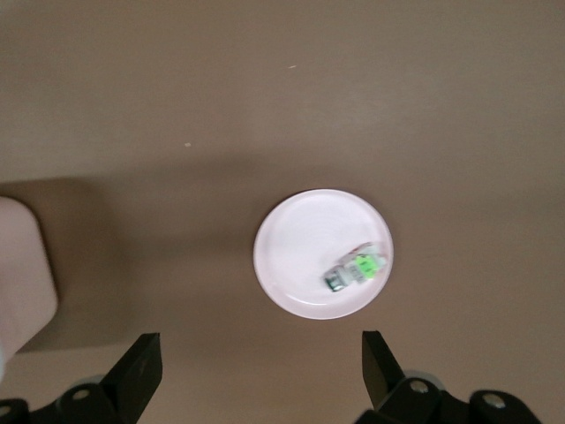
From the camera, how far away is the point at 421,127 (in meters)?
0.437

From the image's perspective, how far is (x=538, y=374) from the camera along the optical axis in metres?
0.504

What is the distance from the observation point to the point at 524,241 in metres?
0.464

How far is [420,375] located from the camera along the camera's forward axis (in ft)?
1.675

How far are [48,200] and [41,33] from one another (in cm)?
21.5

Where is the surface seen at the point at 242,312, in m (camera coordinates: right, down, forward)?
(-0.062, 0.144, 0.498)

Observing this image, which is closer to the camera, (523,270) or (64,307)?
(523,270)

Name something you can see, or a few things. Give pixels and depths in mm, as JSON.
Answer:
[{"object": "box", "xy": [22, 265], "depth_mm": 422}, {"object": "pink plate", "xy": [296, 247], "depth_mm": 469}]

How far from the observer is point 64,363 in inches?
20.60

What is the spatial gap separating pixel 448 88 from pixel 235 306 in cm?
40.8

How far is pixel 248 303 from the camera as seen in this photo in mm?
494

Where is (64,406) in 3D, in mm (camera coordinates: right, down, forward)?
(-64, 56, 98)

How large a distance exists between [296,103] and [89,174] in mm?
295

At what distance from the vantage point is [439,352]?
1.646ft

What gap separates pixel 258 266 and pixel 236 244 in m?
0.044

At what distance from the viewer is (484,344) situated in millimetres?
497

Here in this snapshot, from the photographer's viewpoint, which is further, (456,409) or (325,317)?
(325,317)

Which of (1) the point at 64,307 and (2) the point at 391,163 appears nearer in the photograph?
(2) the point at 391,163
